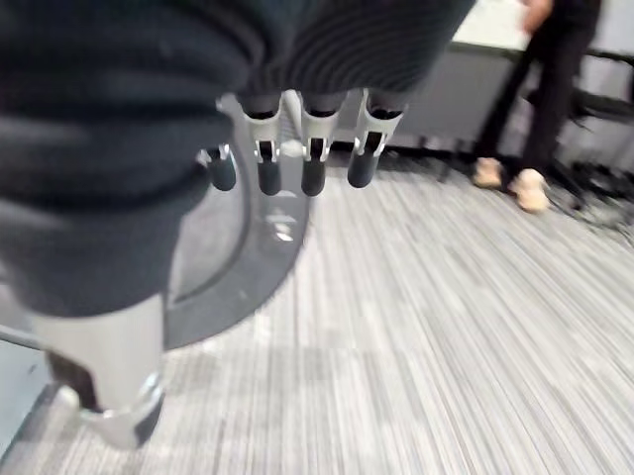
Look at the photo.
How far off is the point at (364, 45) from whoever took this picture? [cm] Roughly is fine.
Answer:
Around 7 centimeters.
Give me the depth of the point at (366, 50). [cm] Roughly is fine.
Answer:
Roughly 7 centimeters from the viewpoint.
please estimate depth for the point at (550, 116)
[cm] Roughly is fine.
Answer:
Roughly 159 centimeters.
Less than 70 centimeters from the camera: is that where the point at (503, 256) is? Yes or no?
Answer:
No.
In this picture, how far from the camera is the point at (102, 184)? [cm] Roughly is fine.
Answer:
Estimated at 6 centimeters.
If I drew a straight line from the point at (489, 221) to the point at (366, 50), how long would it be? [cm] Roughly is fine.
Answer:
approx 144 centimeters
